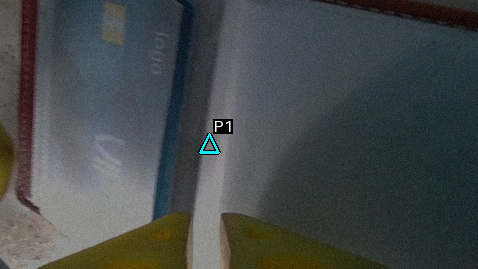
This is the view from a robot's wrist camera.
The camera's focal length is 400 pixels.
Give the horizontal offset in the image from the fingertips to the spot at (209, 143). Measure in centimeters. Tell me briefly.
Roughly 0.1 centimeters right.
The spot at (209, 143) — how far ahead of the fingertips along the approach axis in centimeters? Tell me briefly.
Close to 1.7 centimeters.
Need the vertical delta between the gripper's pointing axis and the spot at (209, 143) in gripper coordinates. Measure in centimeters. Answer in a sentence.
That's 1.3 centimeters up, gripper frame.
